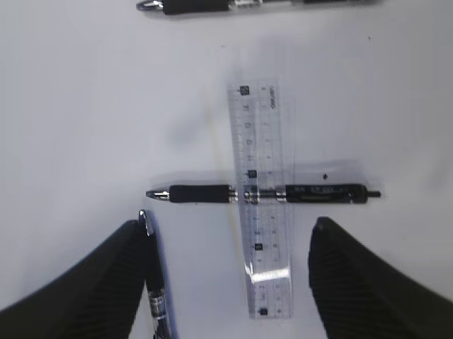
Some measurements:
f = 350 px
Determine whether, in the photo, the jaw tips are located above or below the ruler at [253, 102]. Below.
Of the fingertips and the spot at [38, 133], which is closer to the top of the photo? The spot at [38, 133].
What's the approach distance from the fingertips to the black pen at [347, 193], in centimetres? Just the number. 8.2
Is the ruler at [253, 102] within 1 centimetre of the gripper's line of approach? No.
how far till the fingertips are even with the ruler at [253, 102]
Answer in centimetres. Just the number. 9.1
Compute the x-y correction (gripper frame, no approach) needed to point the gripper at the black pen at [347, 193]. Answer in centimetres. right by 7.6, down by 3.6
